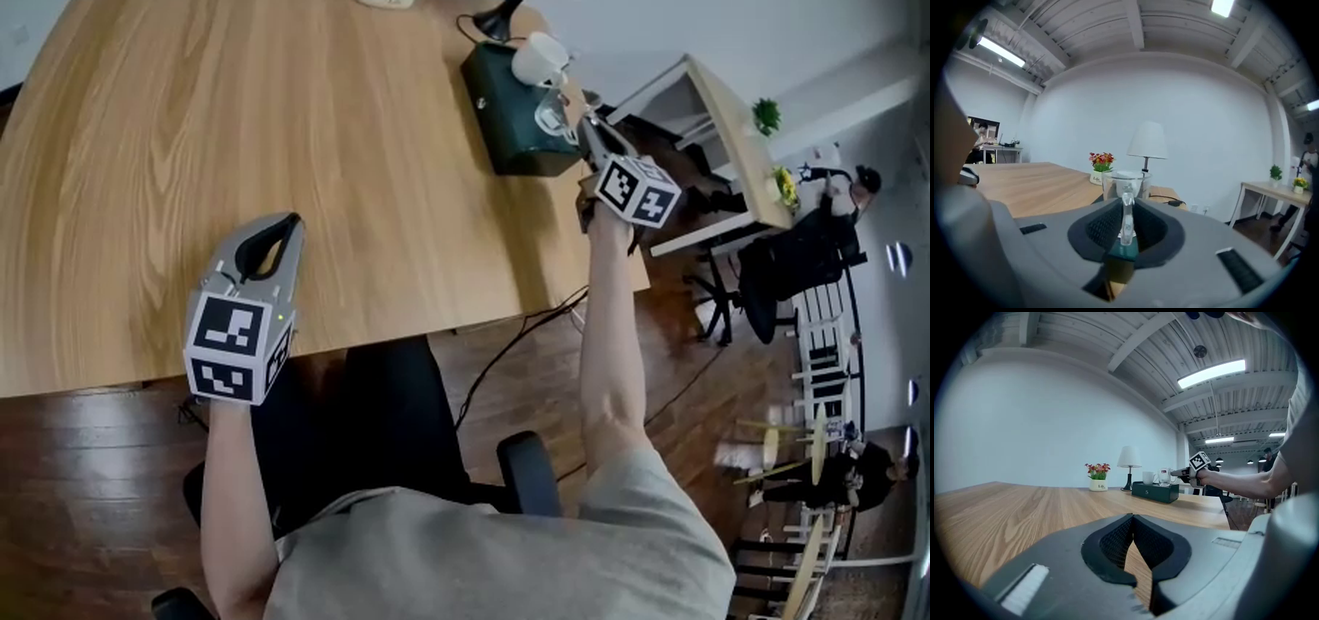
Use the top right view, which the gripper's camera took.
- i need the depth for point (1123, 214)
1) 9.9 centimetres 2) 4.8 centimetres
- 1
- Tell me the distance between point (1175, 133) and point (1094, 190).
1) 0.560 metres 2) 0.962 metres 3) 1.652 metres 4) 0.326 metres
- 2
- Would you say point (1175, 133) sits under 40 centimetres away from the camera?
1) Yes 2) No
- 2
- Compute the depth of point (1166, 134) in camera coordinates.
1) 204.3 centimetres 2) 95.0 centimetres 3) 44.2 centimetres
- 2
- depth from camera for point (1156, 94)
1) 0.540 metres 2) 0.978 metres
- 2
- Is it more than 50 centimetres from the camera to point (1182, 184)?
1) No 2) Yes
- 2
